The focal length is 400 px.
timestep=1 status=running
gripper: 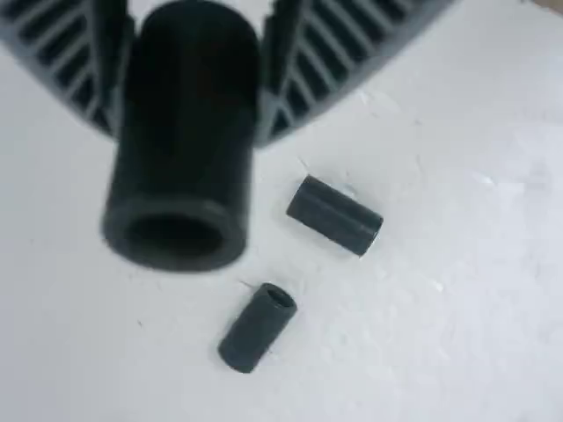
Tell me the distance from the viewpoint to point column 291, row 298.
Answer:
30.1 centimetres
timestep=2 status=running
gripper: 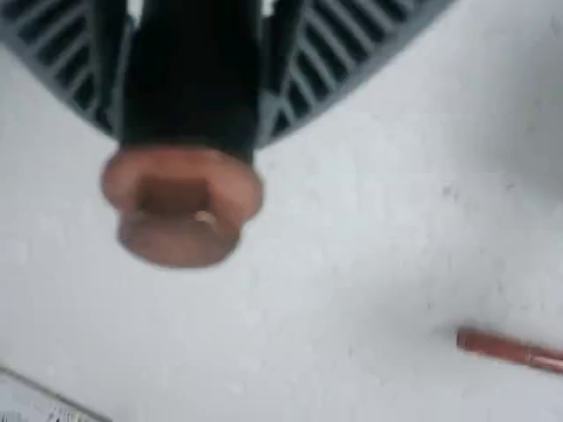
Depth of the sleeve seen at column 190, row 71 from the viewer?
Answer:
10.1 centimetres
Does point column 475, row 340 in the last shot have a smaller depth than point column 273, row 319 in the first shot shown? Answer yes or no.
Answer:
yes
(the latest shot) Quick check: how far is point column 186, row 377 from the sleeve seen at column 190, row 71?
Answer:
22.7 centimetres
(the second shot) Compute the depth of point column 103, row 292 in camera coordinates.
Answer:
31.0 centimetres
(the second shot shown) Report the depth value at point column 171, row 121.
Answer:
9.5 centimetres
